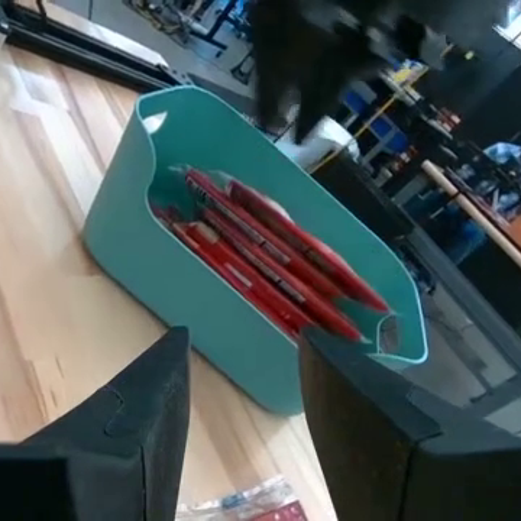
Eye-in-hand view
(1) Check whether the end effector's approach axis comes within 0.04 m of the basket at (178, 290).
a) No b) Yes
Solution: a
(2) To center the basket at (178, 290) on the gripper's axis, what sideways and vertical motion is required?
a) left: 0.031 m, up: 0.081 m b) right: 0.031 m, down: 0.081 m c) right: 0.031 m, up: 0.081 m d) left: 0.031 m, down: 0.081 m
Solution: d
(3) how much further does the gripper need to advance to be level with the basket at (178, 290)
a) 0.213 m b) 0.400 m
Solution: a
